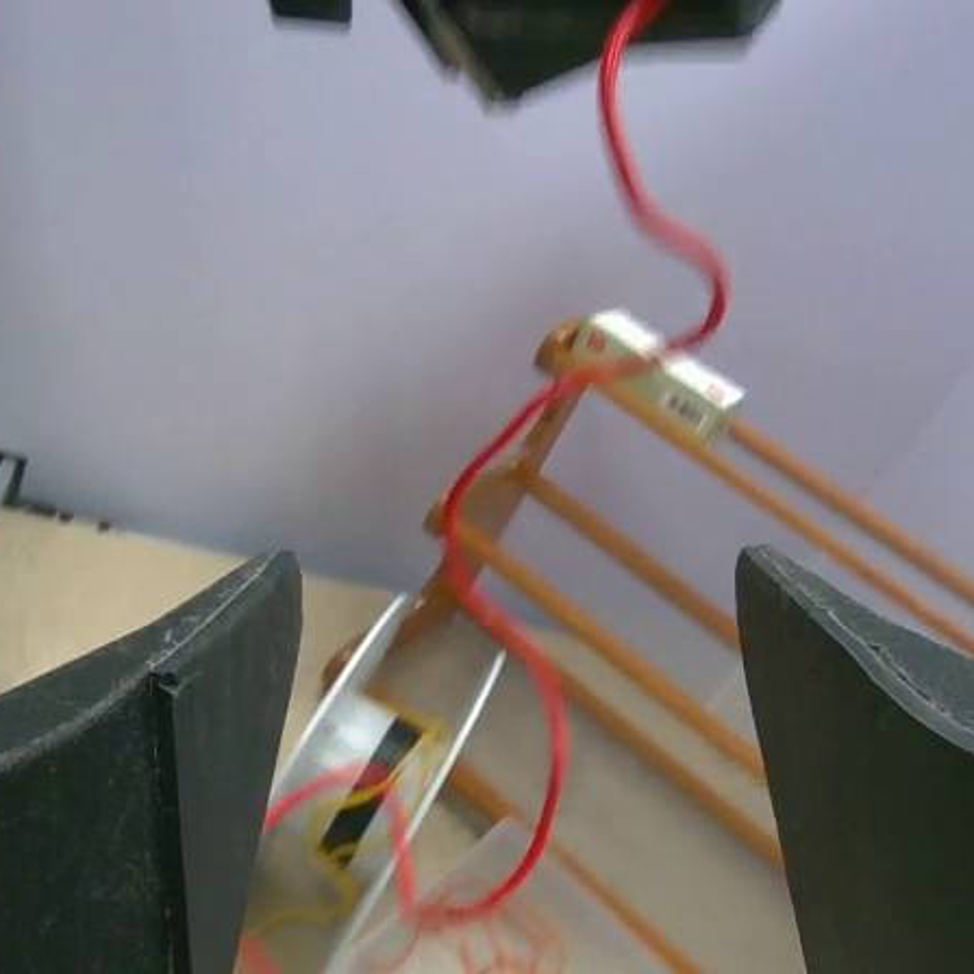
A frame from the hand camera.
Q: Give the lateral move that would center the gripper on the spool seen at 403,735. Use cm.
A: About 6.4 cm to the left.
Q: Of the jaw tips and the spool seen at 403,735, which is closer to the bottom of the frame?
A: The spool seen at 403,735 is closer to the bottom edge than the jaw tips.
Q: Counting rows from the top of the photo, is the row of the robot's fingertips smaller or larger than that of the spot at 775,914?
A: The row number is smaller for the robot's fingertips.
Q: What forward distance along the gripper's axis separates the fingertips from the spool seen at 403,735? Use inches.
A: 4.7 in or so.
